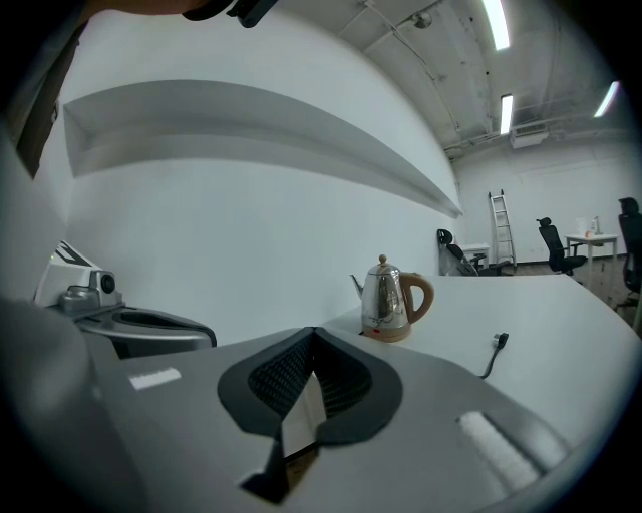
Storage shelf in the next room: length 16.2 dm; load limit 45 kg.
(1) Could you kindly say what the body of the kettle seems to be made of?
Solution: Shiny metal, possibly stainless steel
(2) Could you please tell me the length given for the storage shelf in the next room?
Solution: The length given for the storage shelf is 16.2 dm.
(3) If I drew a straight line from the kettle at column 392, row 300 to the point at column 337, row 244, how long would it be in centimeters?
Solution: 30.3
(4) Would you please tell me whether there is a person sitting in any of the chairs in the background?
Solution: No, nobody is sitting in the chairs.
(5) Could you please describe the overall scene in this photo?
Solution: The photo shows a bright room with white walls, where a shiny kettle stands on a white table beside a short black cable. A gripper is in the foreground, and office chairs, another table and a ladder can be seen in the background. Long lights hang from the ceiling.
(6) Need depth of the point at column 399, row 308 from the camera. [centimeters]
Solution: 37.3
